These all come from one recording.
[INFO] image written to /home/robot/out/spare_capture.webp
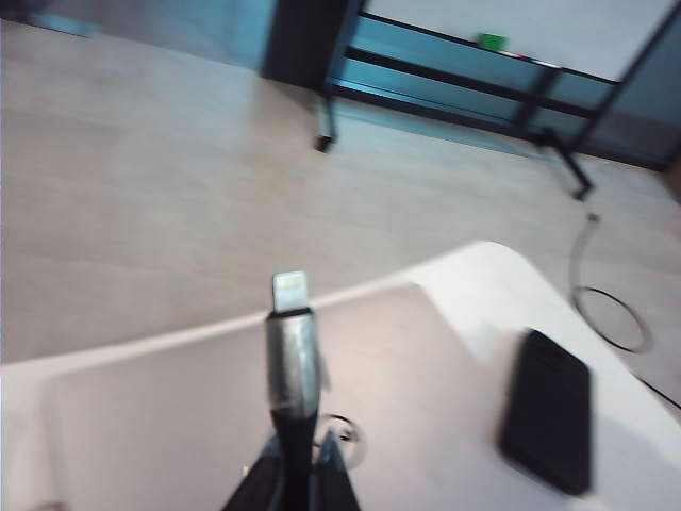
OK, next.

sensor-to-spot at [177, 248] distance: 134 centimetres
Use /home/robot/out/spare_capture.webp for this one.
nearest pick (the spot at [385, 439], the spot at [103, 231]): The spot at [385, 439]
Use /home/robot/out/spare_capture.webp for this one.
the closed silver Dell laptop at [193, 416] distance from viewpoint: 32 centimetres
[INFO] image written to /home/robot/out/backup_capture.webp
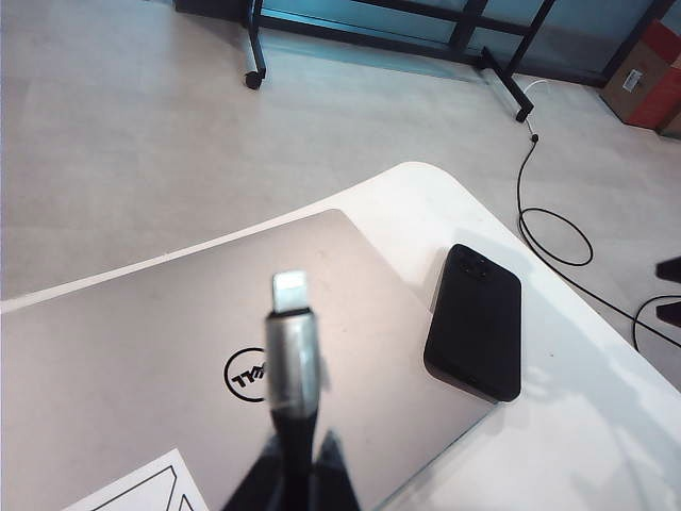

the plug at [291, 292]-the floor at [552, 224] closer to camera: The plug
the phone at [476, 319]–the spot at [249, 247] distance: 21 centimetres
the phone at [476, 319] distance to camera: 42 centimetres
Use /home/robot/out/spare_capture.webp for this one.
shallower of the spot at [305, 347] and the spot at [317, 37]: The spot at [305, 347]
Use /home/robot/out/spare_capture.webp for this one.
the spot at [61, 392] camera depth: 31 centimetres
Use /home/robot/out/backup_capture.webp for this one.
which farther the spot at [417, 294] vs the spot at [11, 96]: The spot at [11, 96]
